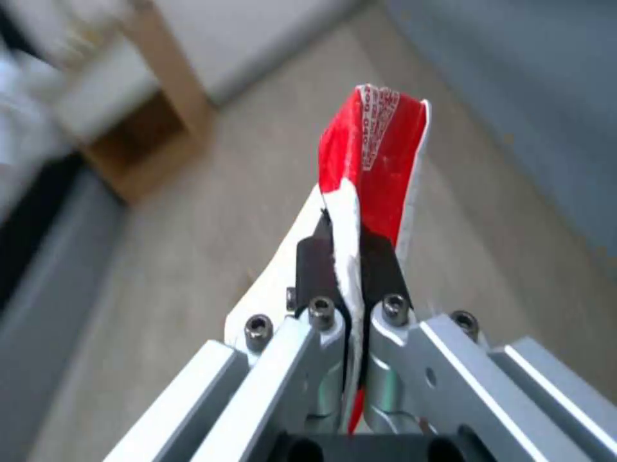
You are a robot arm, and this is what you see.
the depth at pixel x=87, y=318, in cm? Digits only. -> 91.5
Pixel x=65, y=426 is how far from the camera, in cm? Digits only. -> 73.0
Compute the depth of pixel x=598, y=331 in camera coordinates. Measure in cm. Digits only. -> 37.4
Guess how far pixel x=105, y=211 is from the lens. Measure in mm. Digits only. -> 1217
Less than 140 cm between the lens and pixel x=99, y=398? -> Yes
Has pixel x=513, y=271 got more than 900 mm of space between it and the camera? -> No
